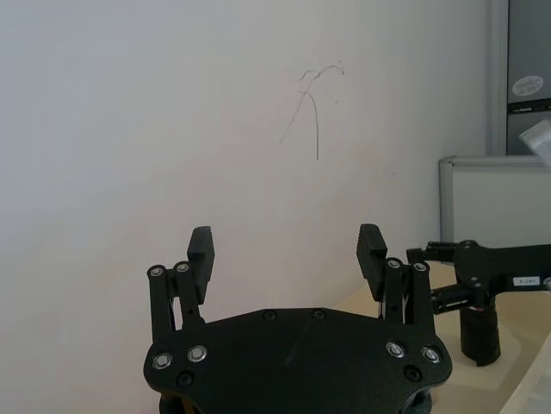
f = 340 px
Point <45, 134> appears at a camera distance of 31.3 centimeters.
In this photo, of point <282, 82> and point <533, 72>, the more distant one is point <533, 72>.
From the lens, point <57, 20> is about 30.7 centimeters away.
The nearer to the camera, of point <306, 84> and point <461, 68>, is point <306, 84>.
